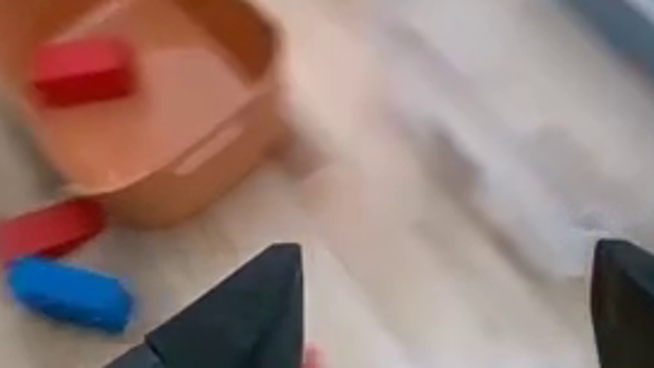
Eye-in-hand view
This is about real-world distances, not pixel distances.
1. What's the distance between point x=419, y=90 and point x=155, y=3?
20.2cm.
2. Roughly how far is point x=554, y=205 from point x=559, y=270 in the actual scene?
4.0cm.
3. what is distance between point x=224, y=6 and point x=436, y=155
16.2cm.
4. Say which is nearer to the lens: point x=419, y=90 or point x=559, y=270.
Point x=559, y=270.
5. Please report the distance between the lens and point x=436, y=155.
47.1cm.
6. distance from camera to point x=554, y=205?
44.4cm.
